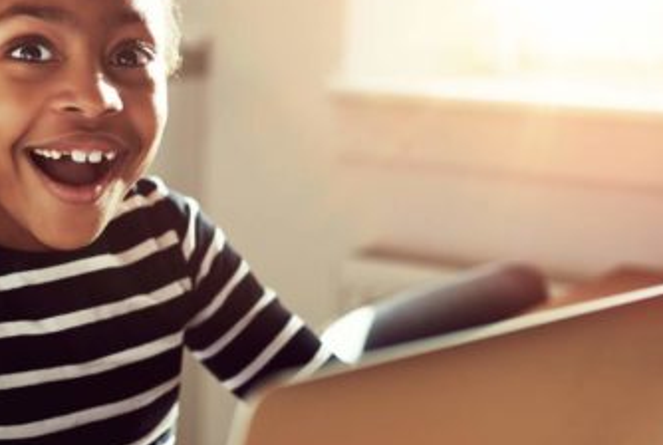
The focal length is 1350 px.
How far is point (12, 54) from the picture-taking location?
2.76 feet

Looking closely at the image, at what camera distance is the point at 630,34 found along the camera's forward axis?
1.98 metres

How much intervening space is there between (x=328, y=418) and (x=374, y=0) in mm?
1441

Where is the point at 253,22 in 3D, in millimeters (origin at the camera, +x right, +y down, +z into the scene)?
(-108, -276, 1871)

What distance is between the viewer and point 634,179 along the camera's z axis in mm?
1635

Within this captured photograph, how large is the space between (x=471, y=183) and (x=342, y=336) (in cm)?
70

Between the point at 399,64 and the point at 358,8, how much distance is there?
12 centimetres

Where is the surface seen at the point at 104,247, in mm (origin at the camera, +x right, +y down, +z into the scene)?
(-169, 19, 996)

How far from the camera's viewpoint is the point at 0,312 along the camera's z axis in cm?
91

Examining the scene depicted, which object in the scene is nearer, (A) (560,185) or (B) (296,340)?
(B) (296,340)

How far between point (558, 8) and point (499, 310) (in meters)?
0.88

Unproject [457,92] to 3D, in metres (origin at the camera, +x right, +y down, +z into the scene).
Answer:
(0.16, -0.17, 1.74)

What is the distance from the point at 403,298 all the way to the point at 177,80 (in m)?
0.81

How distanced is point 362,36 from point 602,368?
132 cm

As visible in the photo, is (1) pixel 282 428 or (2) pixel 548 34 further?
(2) pixel 548 34

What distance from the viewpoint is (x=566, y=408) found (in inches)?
21.1

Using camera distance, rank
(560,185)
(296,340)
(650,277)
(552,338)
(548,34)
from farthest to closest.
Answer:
(548,34), (560,185), (650,277), (296,340), (552,338)

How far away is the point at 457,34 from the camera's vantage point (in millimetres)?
1998

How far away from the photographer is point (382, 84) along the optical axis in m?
1.79

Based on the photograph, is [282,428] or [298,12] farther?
[298,12]

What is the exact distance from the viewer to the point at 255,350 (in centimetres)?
106

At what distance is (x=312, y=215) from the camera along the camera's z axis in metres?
1.88

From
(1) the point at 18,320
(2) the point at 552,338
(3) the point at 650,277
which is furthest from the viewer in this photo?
(3) the point at 650,277
